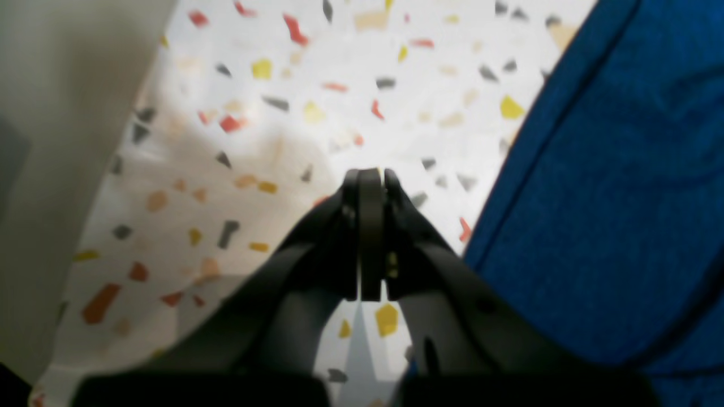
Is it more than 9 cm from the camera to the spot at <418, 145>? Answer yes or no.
yes
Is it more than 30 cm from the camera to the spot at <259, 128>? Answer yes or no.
no
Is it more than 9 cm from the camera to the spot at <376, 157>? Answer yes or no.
yes
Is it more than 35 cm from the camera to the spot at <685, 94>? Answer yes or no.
no
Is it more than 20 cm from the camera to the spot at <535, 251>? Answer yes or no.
no
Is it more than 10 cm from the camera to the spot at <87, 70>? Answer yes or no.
yes
